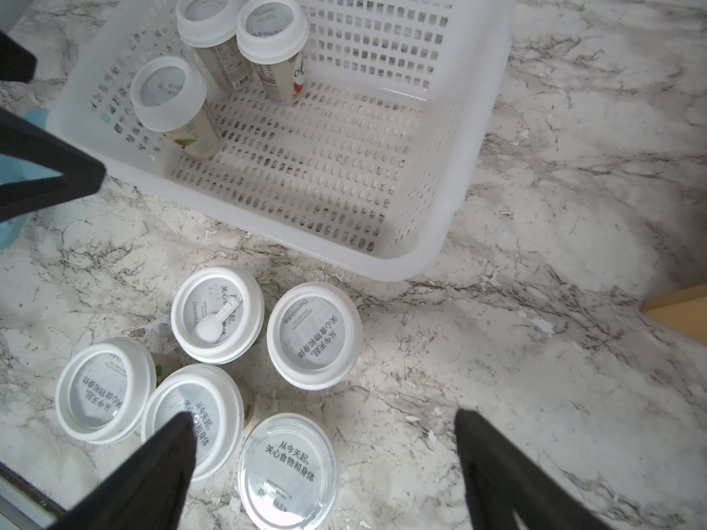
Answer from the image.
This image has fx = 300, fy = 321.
If the gripper swept sideways toward the yogurt cup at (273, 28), which of its sides, right or left, would the gripper reach first, as seen from the camera?
Answer: right
Gripper shoves the yogurt cup sideways, camera view: which way does it go, right or left?
Answer: left
